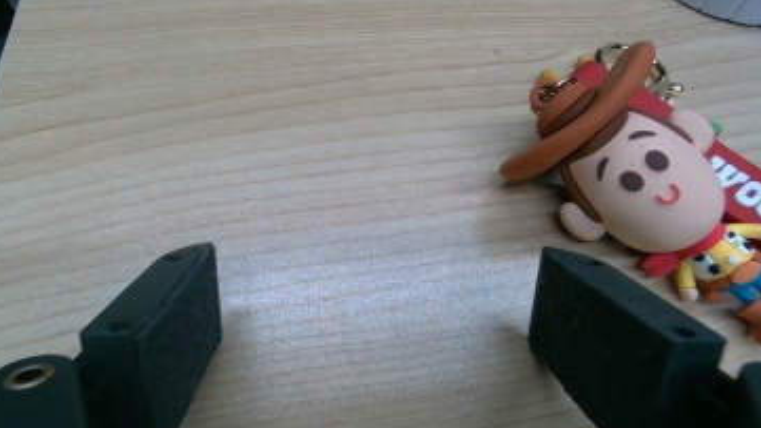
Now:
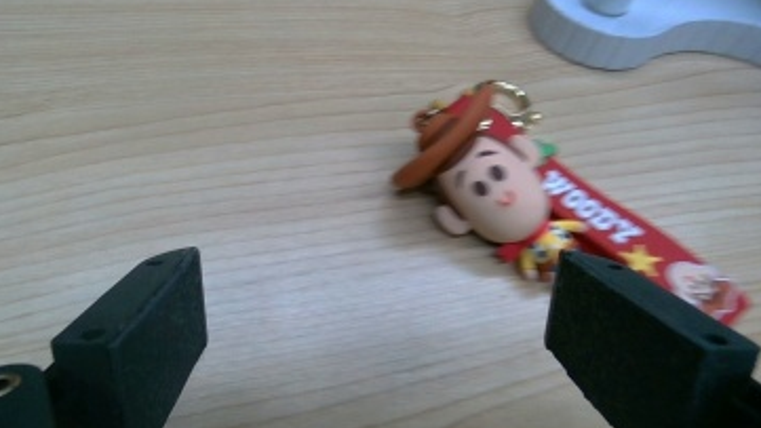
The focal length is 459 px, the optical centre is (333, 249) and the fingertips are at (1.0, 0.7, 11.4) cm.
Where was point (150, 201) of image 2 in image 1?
[205, 195]
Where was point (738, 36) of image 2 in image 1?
out of view
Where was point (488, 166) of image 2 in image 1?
[643, 151]
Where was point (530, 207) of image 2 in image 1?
[701, 206]
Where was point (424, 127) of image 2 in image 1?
[547, 102]
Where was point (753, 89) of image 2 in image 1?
out of view
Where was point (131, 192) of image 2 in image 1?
[183, 185]
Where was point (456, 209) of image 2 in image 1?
[589, 208]
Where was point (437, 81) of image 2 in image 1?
[544, 47]
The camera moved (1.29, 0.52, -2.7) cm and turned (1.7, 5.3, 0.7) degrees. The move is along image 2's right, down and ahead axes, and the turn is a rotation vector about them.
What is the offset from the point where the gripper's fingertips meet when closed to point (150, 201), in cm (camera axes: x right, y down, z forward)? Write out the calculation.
In image 1: (205, 195)
Lens distortion: small
Without the rotation = (205, 195) rotated by (-1.7, -5.3, -0.7) degrees = (158, 209)
Disparity in x = 158 - 150 = 8 px, too small to triangulate
Depth by eye ≈ 14.7 cm
Right of the camera = (x - centre x) × depth / focal length = (150 - 333) × 14.7 / 459 = -5.9 cm
Down from the camera = (y - centre y) × depth / focal length = (201 - 249) × 14.7 / 459 = -1.5 cm
Offset = (right, down, depth) - fingertips = (-5.9, -1.5, 14.7) - (1.0, 0.7, 11.4) = (-6.9, -2.2, 3.3) cm
Between the fingers? no
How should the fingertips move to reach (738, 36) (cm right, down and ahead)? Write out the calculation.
In image 1: out of view, so can't triangulate
Depth by eye ≈ 20.8 cm
Right of the camera ≈ 18.5 cm
Down from the camera ≈ -9.7 cm
Offset = (right, down, depth) - fingertips = (18.5, -9.7, 20.8) - (1.0, 0.7, 11.4) = (17.5, -10.4, 9.4) cm
Between the fingers? no
